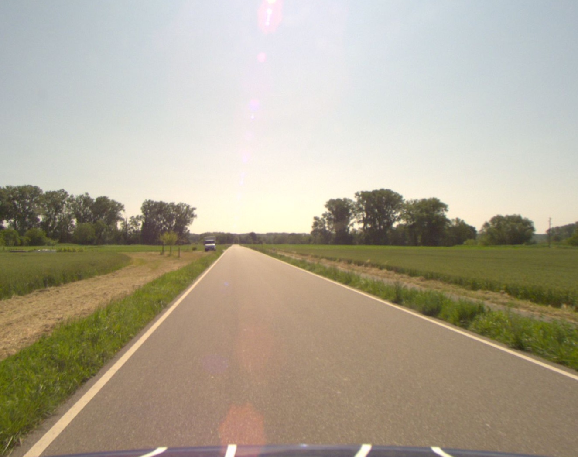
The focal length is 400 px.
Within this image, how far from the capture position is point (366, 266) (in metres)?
30.4

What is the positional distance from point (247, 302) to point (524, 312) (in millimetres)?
7709

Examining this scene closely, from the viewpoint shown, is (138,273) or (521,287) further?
(138,273)

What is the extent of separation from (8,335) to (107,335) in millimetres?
3901

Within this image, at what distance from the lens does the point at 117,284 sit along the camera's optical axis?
18.1 m

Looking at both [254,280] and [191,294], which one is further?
[254,280]

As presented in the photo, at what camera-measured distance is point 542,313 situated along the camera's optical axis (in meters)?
11.7

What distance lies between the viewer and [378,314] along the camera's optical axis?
384 inches

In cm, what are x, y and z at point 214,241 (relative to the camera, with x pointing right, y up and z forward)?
(-1471, -240, 7389)

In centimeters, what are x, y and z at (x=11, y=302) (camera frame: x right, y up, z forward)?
(-983, -257, 1256)

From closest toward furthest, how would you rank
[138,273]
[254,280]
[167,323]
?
[167,323], [254,280], [138,273]

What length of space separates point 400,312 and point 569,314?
5170mm

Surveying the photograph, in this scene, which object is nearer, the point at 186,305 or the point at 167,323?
the point at 167,323

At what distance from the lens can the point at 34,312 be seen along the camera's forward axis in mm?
10532

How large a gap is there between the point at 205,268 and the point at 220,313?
14.0 m

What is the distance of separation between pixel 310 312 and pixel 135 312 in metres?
4.01

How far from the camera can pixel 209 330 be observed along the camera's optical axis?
24.3ft

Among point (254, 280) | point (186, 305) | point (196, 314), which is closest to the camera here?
point (196, 314)

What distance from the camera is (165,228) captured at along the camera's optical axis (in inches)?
2580

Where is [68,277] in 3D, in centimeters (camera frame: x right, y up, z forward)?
(-1104, -243, 1819)

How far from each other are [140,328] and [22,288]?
998 cm

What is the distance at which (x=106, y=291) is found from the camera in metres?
15.1

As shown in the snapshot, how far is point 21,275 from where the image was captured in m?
15.6
